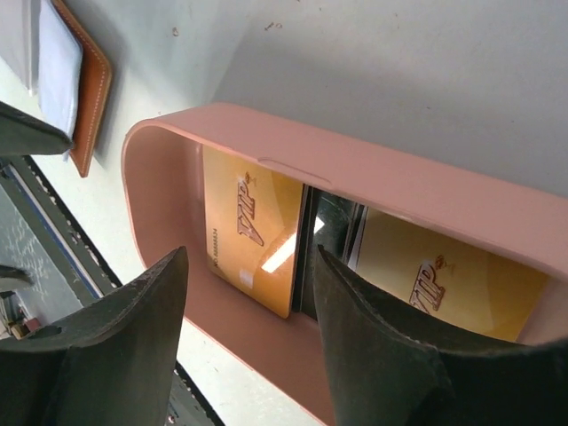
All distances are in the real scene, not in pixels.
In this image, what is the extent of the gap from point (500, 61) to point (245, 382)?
244 millimetres

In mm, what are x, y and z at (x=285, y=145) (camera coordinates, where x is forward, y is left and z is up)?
(128, 0, 22)

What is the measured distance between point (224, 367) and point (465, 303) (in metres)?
0.20

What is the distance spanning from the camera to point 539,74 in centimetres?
10.2

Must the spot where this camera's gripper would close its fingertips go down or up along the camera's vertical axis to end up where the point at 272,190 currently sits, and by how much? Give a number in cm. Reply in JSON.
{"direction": "up", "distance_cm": 2.6}

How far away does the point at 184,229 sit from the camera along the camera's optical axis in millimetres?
205

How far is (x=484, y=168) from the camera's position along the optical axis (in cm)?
11.8

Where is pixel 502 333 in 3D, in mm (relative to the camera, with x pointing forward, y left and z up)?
(123, -67, -37)

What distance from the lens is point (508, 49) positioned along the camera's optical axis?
0.339 feet

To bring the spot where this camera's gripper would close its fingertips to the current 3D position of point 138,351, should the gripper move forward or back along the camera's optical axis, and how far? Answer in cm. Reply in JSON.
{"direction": "back", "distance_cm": 6.6}

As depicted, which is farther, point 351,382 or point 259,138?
point 259,138

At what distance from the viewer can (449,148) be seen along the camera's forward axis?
0.400 feet

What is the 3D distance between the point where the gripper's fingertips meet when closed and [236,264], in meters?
0.04

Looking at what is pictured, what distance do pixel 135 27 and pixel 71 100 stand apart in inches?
2.92

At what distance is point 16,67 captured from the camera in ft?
0.89

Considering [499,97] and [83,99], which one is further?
[83,99]

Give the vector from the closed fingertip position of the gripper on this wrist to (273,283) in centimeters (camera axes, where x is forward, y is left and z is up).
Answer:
(2.8, -0.9, -1.5)

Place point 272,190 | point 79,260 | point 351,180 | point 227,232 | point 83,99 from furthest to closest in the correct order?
point 79,260 → point 83,99 → point 227,232 → point 272,190 → point 351,180

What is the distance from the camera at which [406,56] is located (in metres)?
0.12

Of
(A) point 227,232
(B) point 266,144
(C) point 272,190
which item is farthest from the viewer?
(A) point 227,232

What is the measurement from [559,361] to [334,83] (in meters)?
0.12

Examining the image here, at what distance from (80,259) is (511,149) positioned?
39.9 cm

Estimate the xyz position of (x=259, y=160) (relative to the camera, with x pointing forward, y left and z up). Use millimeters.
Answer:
(116, 8, 16)

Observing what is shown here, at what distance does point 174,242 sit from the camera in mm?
203

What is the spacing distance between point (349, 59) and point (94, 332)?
4.39 inches

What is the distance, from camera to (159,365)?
0.331 feet

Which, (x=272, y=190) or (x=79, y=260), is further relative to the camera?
(x=79, y=260)
